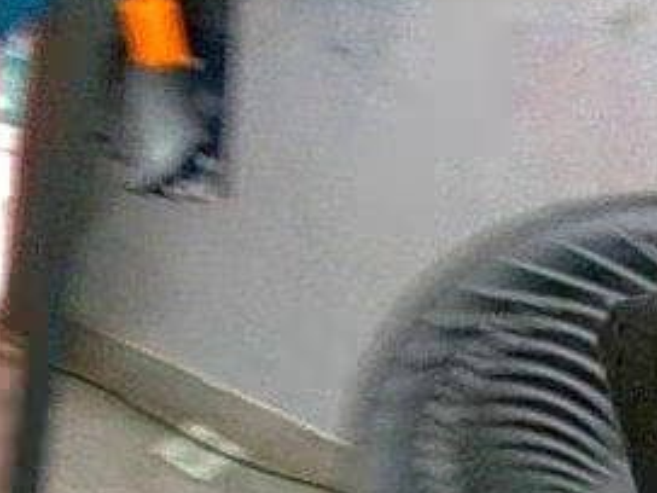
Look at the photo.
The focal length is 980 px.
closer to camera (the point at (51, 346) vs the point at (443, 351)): the point at (443, 351)
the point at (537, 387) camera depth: 413 mm
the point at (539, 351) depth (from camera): 409 mm
